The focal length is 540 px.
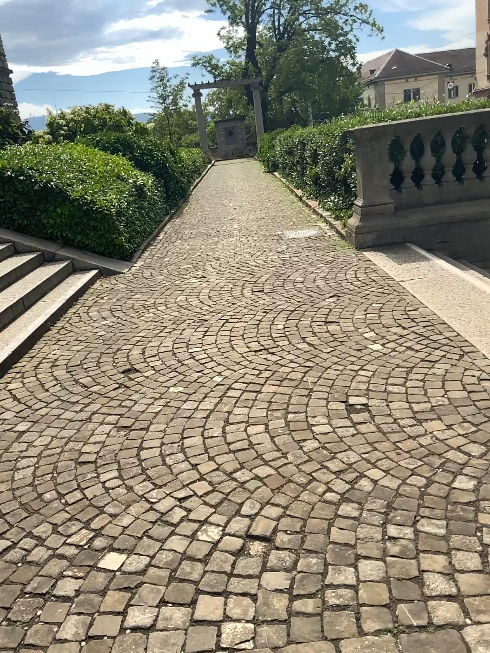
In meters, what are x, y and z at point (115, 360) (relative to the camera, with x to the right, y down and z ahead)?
(-0.99, 0.31, 4.17)

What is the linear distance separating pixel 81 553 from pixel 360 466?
4.02 ft

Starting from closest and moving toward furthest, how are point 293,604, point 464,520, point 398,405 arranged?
point 293,604
point 464,520
point 398,405

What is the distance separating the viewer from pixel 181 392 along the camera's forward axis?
342 cm

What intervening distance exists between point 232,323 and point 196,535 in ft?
8.47

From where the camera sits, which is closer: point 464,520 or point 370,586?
point 370,586

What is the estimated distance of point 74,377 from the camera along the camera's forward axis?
3918 mm

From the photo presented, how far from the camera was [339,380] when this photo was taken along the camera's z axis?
3.33 meters

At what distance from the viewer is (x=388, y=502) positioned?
85.7 inches

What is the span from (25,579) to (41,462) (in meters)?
0.87

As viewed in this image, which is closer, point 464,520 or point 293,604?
point 293,604

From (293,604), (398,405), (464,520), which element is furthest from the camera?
(398,405)

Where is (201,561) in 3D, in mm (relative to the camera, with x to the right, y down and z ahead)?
(-155, 888, 1994)

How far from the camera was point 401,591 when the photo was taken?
1756mm

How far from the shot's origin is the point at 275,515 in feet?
7.17

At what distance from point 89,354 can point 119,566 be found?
2.55m

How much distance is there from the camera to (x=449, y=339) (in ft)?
12.2

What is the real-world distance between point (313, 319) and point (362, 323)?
415 millimetres

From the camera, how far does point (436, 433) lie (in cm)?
262

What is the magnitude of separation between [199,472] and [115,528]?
0.47 metres

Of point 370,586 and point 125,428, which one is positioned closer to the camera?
point 370,586

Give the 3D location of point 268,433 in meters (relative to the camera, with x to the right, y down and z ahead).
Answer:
(0.12, 0.59, 2.81)

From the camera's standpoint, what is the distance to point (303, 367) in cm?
356
